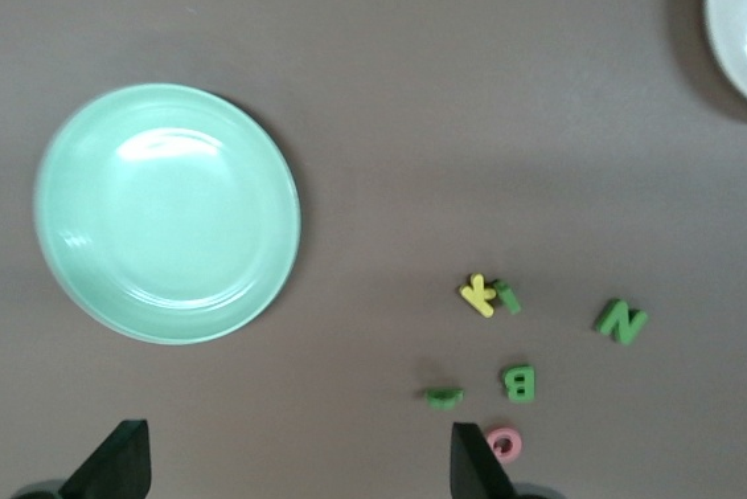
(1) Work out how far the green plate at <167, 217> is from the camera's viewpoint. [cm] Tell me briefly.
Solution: From the viewpoint of this photo, the green plate at <167, 217> is 40.7 cm away.
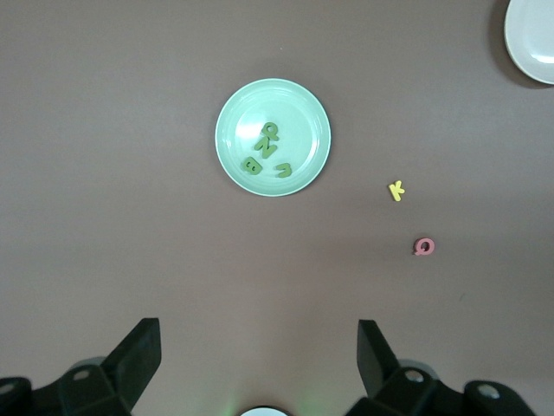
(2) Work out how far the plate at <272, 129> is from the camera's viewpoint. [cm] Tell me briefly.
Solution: From the viewpoint of this photo, the plate at <272, 129> is 59.3 cm away.
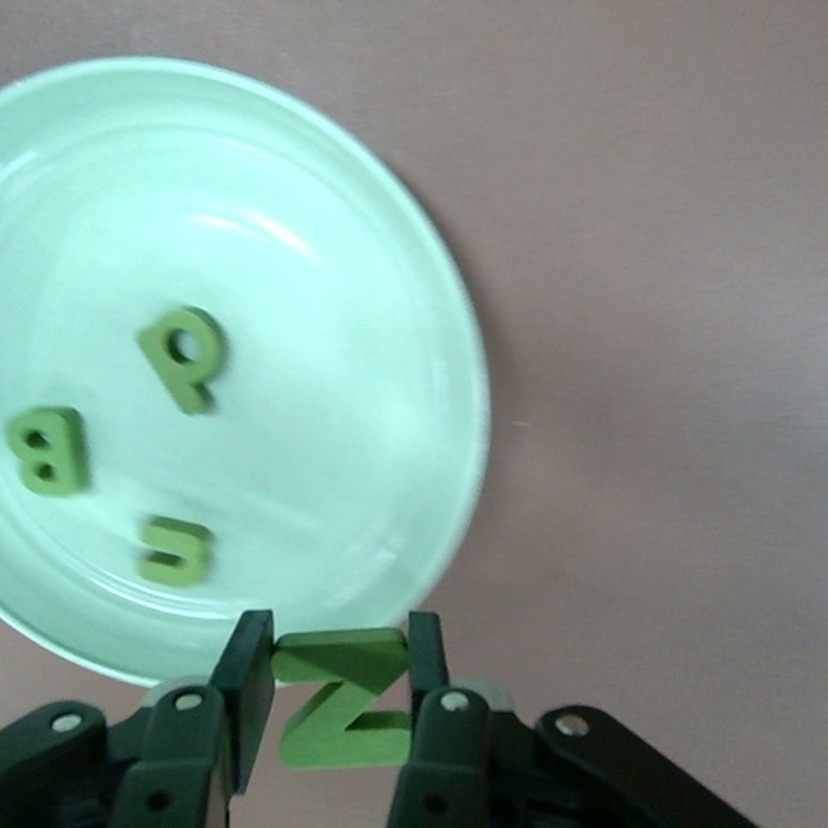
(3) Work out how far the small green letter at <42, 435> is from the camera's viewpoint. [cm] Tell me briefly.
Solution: From the viewpoint of this photo, the small green letter at <42, 435> is 23.8 cm away.
